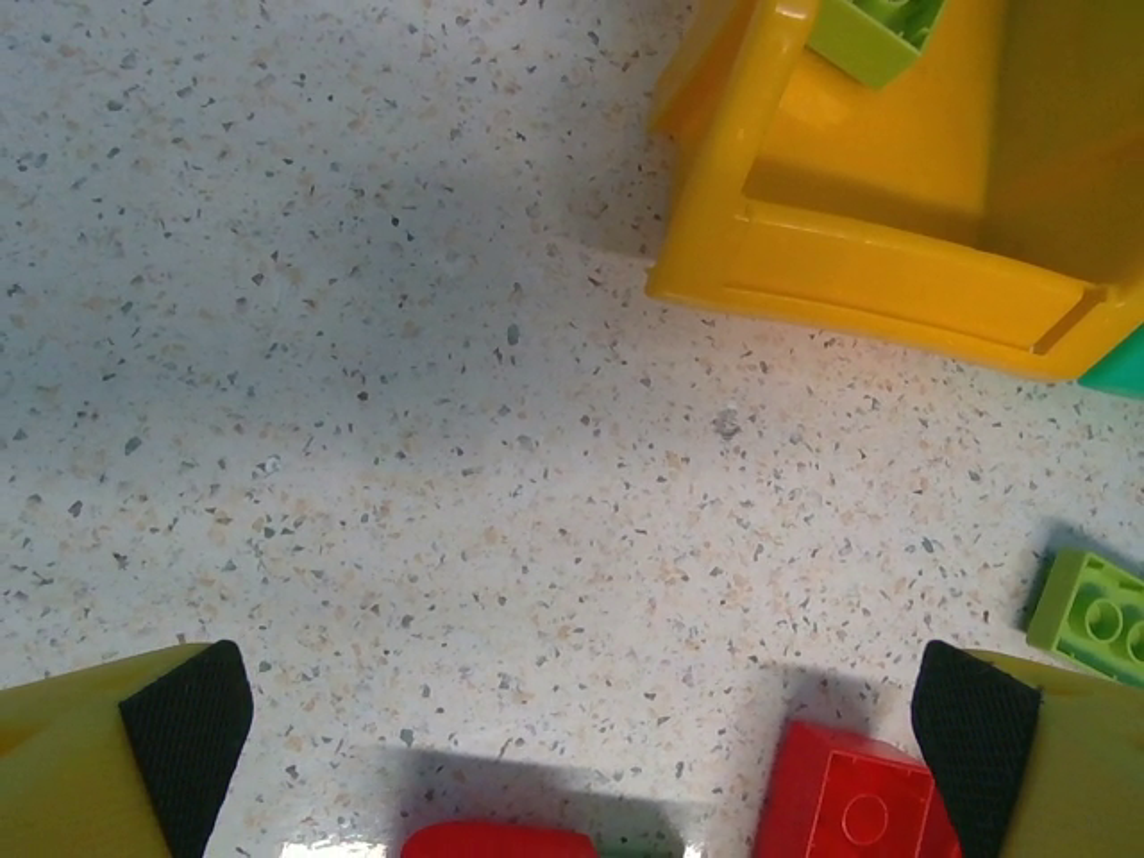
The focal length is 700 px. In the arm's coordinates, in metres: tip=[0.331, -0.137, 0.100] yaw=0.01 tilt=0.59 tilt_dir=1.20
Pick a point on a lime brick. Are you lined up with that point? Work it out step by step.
Lime brick: at (1094, 617)
Where the gripper would land: (500, 584)
Offset right in the picture ≈ 0.178 m
Offset up in the picture ≈ -0.015 m
Picture right, in the arm's axes = (cos(yaw), sin(yaw)) = (cos(0.01), sin(0.01)) = (1.000, 0.010)
Picture up, in the arm's axes = (-sin(yaw), cos(yaw)) = (-0.010, 1.000)
Move = offset right · picture right + offset up · picture up = 0.178 · (1.000, 0.010) + (-0.015) · (-0.010, 1.000) = (0.178, -0.013) m
Goal = tip + move = (0.331, -0.137) + (0.178, -0.013) = (0.509, -0.150) m
Distance to move = √(0.178² + (-0.013)²) = 0.178 m
Lined up (within 0.02 m)? 0.178 ≥ 0.02, so no
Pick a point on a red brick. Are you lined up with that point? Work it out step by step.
Red brick: at (849, 805)
Where the gripper would land: (500, 584)
Offset right in the picture ≈ 0.086 m
Offset up in the picture ≈ -0.055 m
Picture right, in the arm's axes = (cos(yaw), sin(yaw)) = (cos(0.01), sin(0.01)) = (1.000, 0.010)
Picture up, in the arm's axes = (-sin(yaw), cos(yaw)) = (-0.010, 1.000)
Move = offset right · picture right + offset up · picture up = 0.086 · (1.000, 0.010) + (-0.055) · (-0.010, 1.000) = (0.087, -0.054) m
Goal = tip + move = (0.331, -0.137) + (0.087, -0.054) = (0.418, -0.191) m
Distance to move = √(0.087² + (-0.054)²) = 0.102 m
Lined up (within 0.02 m)? 0.102 ≥ 0.02, so no
